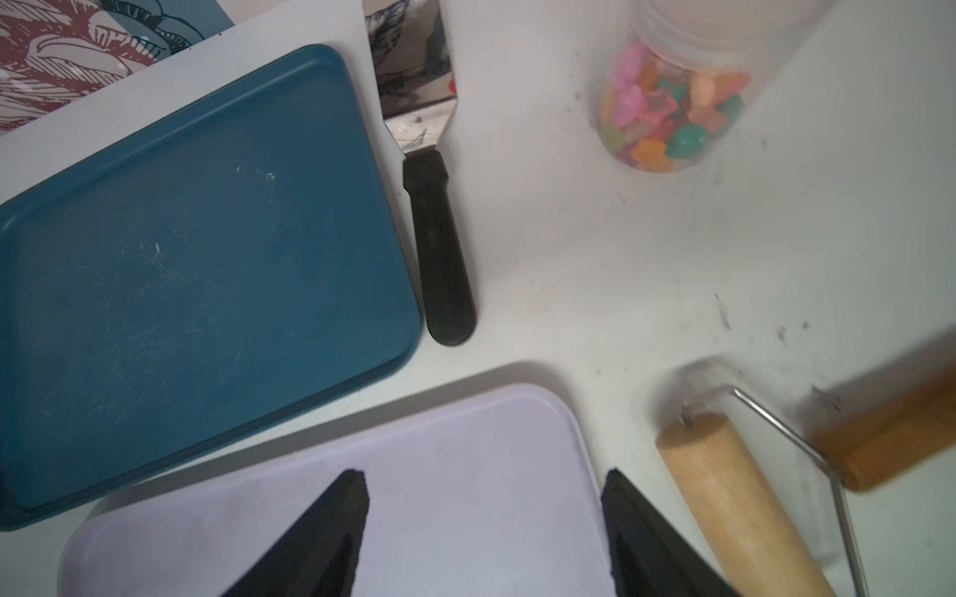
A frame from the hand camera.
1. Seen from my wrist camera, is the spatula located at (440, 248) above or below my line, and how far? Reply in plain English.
Shift 14 mm up to line up.
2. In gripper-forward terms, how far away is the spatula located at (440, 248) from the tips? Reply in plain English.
Approximately 151 mm.
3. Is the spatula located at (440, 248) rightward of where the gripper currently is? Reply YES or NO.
NO.
